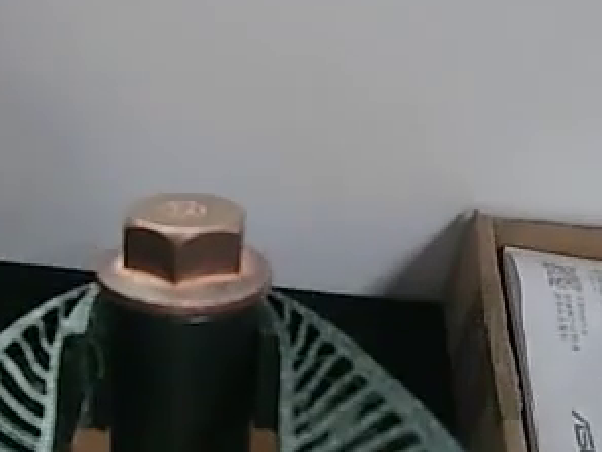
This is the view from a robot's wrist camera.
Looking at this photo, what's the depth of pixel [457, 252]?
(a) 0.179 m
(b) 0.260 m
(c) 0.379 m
c
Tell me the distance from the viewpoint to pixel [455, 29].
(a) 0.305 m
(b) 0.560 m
a
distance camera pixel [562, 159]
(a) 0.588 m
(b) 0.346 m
b
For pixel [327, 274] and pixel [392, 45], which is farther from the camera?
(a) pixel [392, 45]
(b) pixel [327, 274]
b
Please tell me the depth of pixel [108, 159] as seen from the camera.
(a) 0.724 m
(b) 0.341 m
b
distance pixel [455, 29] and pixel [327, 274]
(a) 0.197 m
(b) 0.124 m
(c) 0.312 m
b
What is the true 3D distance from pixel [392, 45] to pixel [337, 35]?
0.019 m
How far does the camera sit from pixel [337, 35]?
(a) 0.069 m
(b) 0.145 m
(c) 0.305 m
c
